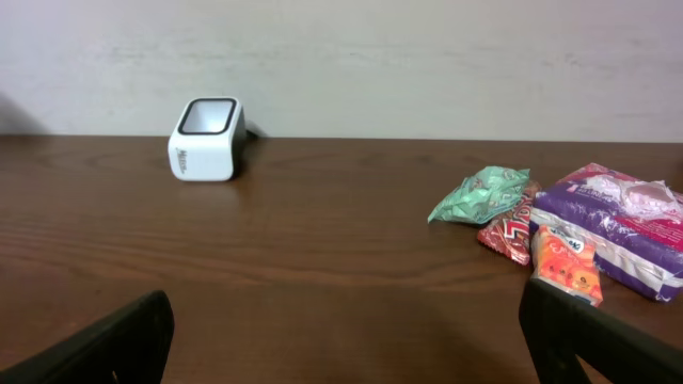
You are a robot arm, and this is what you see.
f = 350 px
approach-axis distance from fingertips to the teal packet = 26.8 centimetres
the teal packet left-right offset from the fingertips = right: 16.0 centimetres
